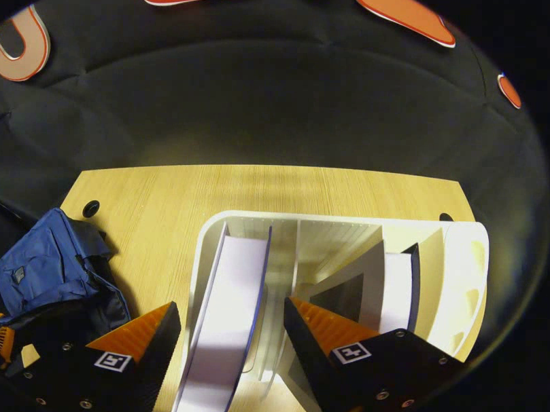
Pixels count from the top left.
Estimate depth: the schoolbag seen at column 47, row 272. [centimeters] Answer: Depth: 20.0 centimeters.
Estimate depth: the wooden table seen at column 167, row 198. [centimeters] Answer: Depth: 39.9 centimeters.
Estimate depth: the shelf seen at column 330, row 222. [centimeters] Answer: Depth: 17.8 centimeters.
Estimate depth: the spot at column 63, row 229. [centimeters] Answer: Depth: 22.7 centimeters.
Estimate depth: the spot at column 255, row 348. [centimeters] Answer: Depth: 26.4 centimeters.
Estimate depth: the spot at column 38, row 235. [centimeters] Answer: Depth: 21.2 centimeters.
